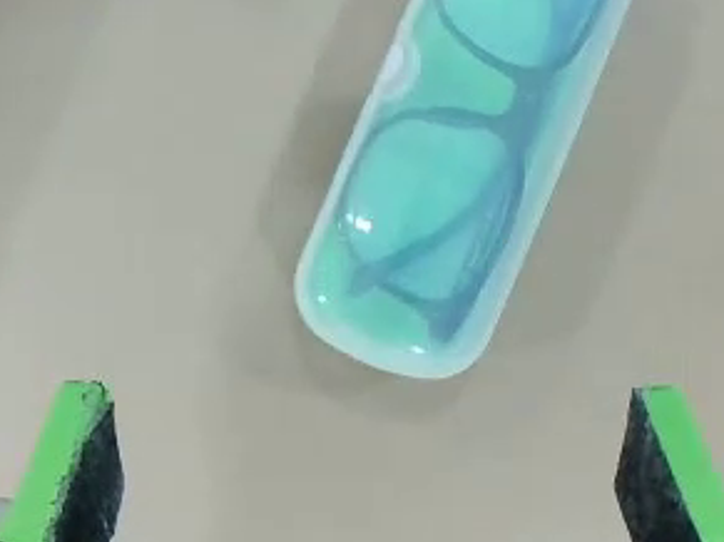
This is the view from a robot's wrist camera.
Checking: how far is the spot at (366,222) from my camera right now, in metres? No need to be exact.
0.26
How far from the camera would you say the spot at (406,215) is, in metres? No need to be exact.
0.26
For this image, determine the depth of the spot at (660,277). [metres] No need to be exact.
0.29
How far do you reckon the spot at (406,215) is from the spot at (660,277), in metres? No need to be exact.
0.09
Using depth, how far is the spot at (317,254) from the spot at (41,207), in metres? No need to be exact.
0.09
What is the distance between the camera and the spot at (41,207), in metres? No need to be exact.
0.26
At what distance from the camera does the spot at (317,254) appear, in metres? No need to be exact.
0.26
